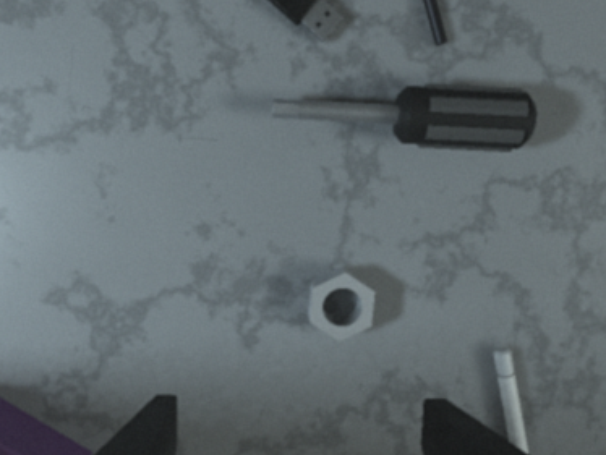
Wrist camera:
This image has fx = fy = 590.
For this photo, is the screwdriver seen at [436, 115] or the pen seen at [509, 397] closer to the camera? The nearer one is the screwdriver.
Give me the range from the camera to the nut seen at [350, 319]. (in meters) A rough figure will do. I'd estimate 0.25 metres.
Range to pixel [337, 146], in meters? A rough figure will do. Approximately 0.25 metres.
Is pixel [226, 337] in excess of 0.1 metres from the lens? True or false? true
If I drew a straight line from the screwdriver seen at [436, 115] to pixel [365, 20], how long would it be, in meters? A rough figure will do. Roughly 0.05 metres.
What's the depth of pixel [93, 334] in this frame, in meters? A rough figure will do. The camera is 0.25 metres from pixel [93, 334].
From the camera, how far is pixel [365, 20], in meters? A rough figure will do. Maybe 0.24 metres.
